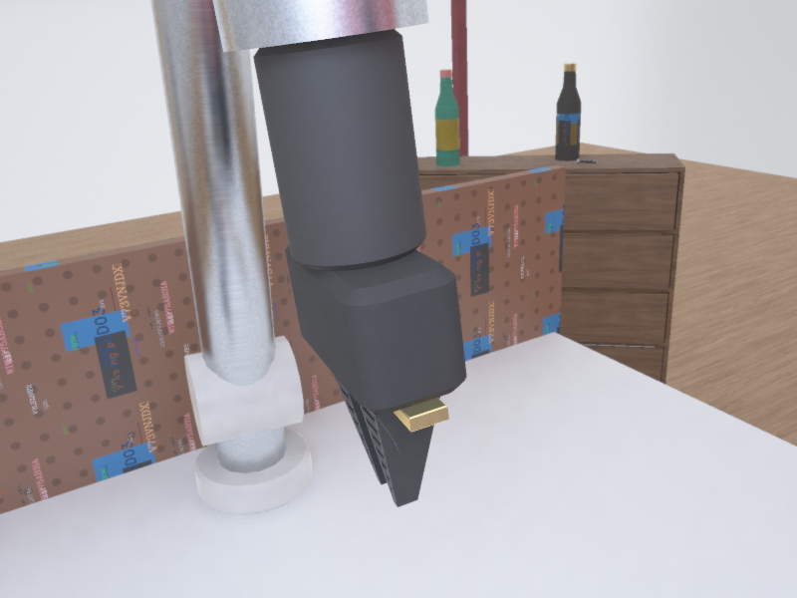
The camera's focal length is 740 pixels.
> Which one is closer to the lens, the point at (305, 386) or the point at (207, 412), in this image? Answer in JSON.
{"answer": "point at (207, 412)"}
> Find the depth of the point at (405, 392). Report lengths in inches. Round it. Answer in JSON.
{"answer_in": 10}
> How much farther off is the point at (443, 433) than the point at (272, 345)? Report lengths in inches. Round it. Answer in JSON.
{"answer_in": 6}
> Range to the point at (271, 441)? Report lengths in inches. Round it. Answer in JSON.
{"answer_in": 30}
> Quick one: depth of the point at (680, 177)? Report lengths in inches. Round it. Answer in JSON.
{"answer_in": 68}
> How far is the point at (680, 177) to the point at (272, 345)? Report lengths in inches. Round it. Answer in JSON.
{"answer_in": 51}
